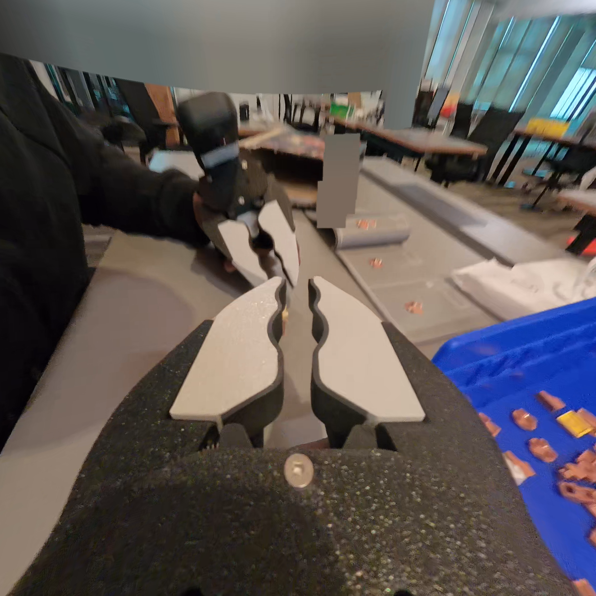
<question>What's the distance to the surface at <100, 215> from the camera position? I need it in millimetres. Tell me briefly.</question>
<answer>Along the camera's viewing axis, the surface at <100, 215> is 352 mm out.</answer>
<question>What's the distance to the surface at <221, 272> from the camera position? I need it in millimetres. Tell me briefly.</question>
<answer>Along the camera's viewing axis, the surface at <221, 272> is 327 mm out.</answer>
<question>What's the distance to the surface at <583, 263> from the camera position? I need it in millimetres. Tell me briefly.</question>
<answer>Along the camera's viewing axis, the surface at <583, 263> is 428 mm out.</answer>
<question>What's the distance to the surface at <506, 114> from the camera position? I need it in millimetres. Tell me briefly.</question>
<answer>Along the camera's viewing axis, the surface at <506, 114> is 2469 mm out.</answer>
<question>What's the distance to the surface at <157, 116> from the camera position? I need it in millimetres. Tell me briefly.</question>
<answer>Along the camera's viewing axis, the surface at <157, 116> is 2014 mm out.</answer>
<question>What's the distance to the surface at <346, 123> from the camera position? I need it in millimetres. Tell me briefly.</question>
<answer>Along the camera's viewing axis, the surface at <346, 123> is 3040 mm out.</answer>
